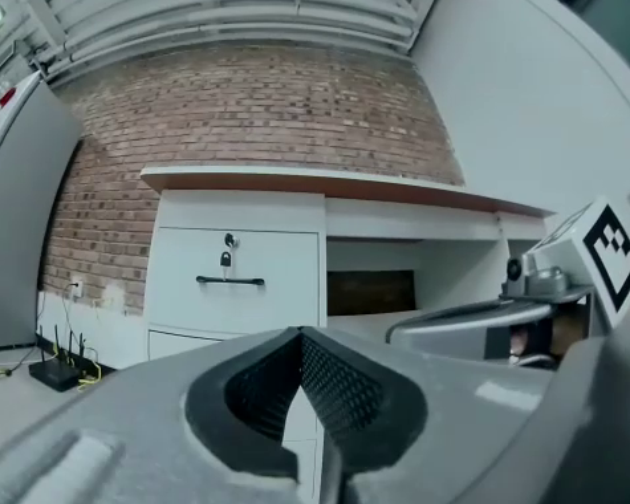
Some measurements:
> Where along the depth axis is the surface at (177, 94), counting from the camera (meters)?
approx. 0.937 m
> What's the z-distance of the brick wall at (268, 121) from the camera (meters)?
approx. 0.996 m
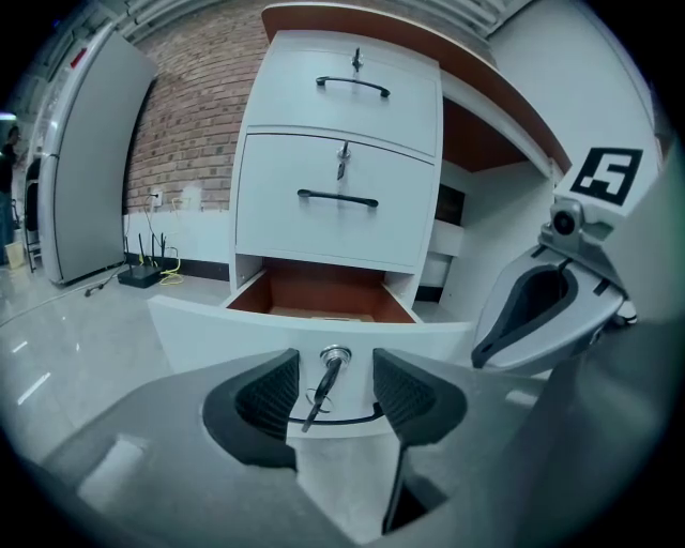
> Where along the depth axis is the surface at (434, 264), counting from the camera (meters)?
approx. 0.798 m
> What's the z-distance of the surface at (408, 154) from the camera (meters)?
approx. 0.211 m
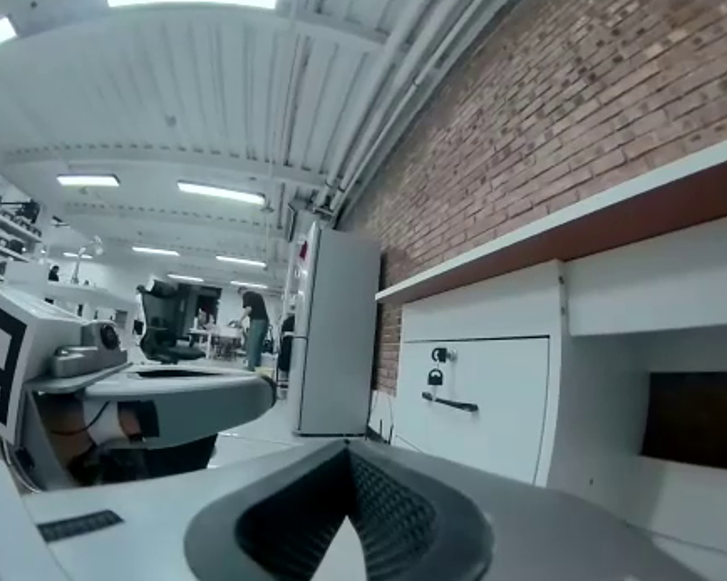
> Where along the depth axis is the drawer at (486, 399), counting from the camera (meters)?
approx. 0.281 m
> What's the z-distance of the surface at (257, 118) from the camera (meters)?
approx. 2.380 m
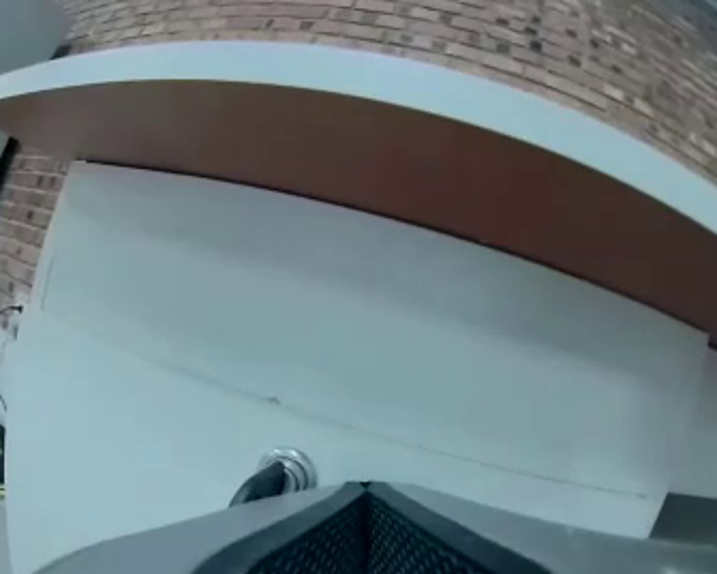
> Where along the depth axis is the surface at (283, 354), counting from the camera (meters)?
approx. 0.115 m
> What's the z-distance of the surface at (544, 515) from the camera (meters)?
approx. 0.096 m
